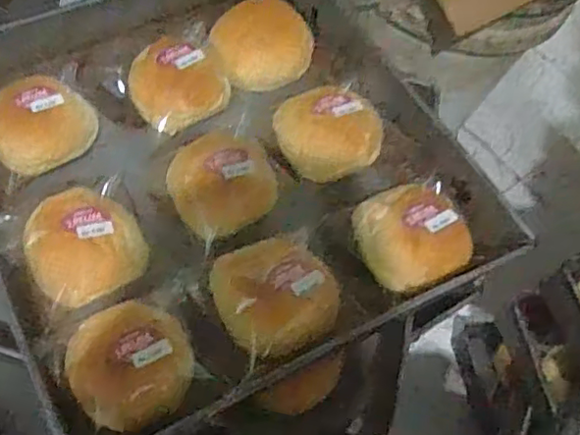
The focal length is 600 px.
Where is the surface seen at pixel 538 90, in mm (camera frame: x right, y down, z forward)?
(463, -242, 1251)

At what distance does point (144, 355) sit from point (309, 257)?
0.495ft

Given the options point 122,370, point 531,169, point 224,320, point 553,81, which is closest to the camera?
point 122,370

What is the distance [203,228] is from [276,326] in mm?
104

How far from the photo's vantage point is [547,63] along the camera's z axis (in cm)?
128.1

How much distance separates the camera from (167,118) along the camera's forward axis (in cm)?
55.2

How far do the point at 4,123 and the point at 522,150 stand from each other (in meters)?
0.94

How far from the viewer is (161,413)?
0.43 meters

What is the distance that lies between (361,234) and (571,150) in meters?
0.78

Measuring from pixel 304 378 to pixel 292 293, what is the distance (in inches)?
4.11

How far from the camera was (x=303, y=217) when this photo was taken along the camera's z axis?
21.40 inches

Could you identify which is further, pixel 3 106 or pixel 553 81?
pixel 553 81

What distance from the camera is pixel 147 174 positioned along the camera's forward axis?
545 millimetres

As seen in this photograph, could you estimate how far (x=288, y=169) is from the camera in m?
0.55

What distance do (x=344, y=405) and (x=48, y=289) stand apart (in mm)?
274

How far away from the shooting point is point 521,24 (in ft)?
2.72

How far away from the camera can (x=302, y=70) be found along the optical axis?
24.38 inches

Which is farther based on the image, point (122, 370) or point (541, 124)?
point (541, 124)

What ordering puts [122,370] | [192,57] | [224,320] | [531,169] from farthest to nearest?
1. [531,169]
2. [192,57]
3. [224,320]
4. [122,370]

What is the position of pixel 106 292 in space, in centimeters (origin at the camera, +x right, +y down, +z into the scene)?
(-14.9, 6.1, 47.0)

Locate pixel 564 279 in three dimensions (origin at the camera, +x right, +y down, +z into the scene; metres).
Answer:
(0.307, 0.071, 0.753)

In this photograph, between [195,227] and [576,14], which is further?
[576,14]

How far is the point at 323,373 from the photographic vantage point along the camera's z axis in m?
0.54
